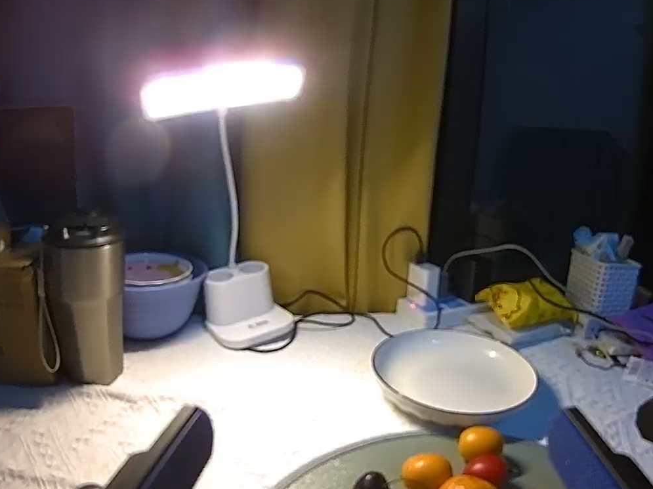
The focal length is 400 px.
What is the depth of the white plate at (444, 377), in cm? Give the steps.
Physical size ≈ 17.3 cm
Edges: (374, 371), (537, 385)
Size in pixels = √((537 - 374)² + (385 - 371)²) = 164 px
Depth = focal length · physical size / size in pixels = 400 · 17.3 / 164 = 42.2 cm
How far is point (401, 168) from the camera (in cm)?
52.4
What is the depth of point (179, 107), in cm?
30.1
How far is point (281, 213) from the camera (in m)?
0.516
